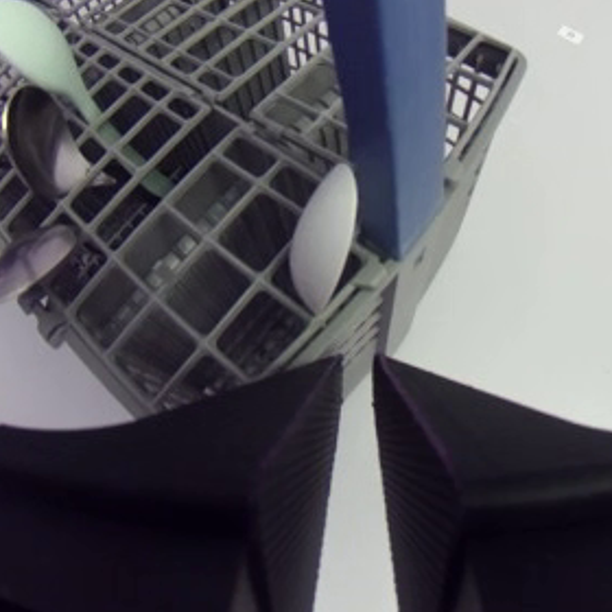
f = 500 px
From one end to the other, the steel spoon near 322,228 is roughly three centimetres.
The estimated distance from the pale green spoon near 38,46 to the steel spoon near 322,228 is ten centimetres.
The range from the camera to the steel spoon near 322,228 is nine centimetres.
